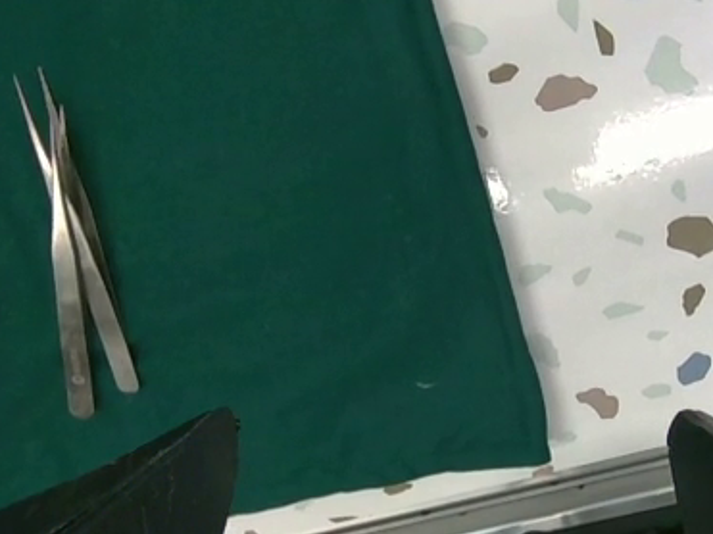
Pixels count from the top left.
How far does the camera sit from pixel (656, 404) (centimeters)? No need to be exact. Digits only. 30
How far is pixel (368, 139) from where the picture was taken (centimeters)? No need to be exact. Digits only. 28
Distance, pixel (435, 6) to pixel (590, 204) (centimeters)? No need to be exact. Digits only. 9
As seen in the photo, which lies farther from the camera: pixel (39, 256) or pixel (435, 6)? pixel (39, 256)
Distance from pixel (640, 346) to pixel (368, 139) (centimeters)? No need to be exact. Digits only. 14
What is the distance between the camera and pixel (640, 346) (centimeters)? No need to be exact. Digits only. 29
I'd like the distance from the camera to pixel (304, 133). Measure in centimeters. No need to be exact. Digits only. 28
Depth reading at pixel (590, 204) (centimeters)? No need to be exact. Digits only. 28
